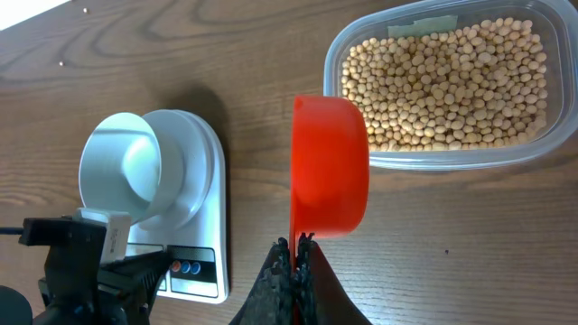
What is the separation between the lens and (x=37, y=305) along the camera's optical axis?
1.487ft

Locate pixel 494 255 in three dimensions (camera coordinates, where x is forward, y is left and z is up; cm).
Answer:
(23.7, -17.0, -7.7)

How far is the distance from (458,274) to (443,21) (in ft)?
0.67

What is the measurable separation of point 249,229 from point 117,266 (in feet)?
0.43

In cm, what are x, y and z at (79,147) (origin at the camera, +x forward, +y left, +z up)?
(45.2, 32.1, 2.1)

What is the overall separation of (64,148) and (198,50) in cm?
28.6

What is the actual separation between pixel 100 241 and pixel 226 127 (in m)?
0.17

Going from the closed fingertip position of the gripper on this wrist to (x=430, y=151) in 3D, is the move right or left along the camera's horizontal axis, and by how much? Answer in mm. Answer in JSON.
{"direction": "right", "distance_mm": 106}

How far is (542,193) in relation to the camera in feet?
0.75

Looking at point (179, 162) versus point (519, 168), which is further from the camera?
point (179, 162)

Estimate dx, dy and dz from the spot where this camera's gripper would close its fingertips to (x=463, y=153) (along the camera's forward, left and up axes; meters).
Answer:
(0.101, -0.119, 0.040)

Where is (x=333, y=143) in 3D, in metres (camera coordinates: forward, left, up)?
(0.101, -0.016, 0.006)

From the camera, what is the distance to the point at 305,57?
31.9cm

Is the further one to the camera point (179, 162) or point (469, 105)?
point (179, 162)

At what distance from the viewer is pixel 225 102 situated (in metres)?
0.35

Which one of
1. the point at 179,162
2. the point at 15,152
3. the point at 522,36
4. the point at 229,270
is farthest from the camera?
the point at 15,152

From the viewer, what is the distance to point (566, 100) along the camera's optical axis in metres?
0.18

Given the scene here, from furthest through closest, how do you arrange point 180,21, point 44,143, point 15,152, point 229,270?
1. point 15,152
2. point 44,143
3. point 180,21
4. point 229,270

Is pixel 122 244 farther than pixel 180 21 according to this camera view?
No

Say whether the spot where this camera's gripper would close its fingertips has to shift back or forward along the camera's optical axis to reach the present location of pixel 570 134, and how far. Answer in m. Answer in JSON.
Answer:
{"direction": "forward", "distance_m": 0.073}

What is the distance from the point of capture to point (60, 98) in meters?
0.48

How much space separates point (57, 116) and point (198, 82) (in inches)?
11.48

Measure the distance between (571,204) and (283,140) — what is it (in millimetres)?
248

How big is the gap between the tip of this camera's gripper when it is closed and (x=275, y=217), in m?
0.22

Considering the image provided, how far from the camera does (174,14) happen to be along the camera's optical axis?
0.40 m

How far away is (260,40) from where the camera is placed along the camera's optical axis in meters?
0.34

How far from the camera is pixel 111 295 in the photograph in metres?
0.24
